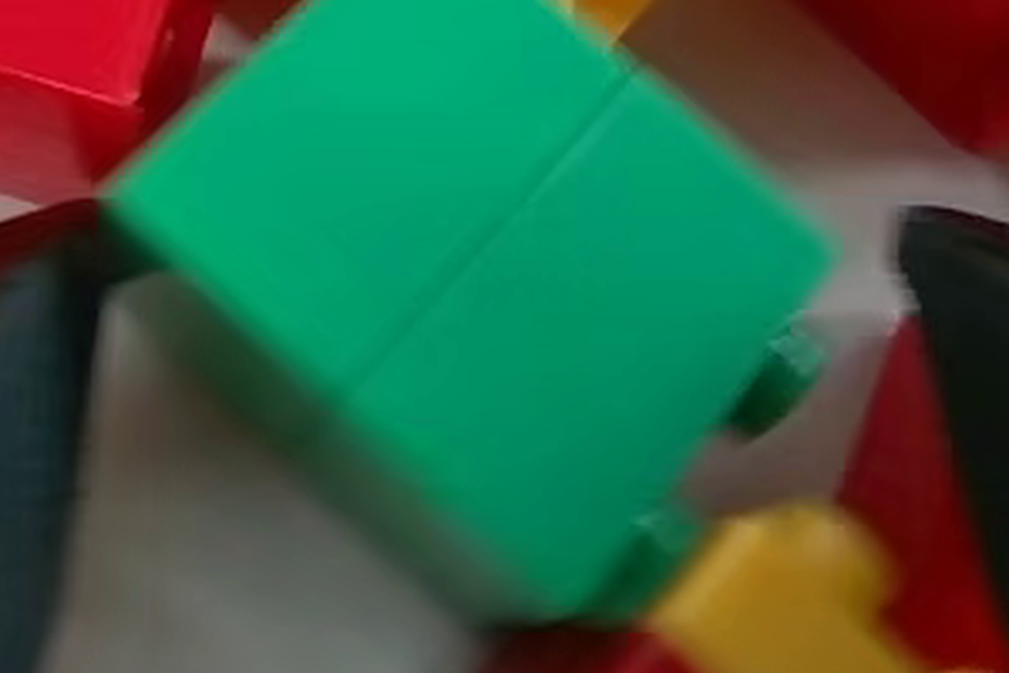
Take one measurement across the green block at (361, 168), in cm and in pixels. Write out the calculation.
Physical size ≈ 1.9 cm
Opposite edges: (251, 58), (458, 265)
Size in the image = √((458 - 251)² + (265 - 58)²) = 293 px
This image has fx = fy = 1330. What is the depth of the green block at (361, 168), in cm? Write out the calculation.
Distance = focal length · physical size / size in the image = 1330 · 1.9 / 293 = 8.6 cm
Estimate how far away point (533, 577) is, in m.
0.081
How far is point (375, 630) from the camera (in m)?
0.099
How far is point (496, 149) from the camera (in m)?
0.089
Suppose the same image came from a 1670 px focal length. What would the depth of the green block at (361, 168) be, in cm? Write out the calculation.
Distance = focal length · physical size / size in the image = 1670 · 1.9 / 293 = 10.8 cm
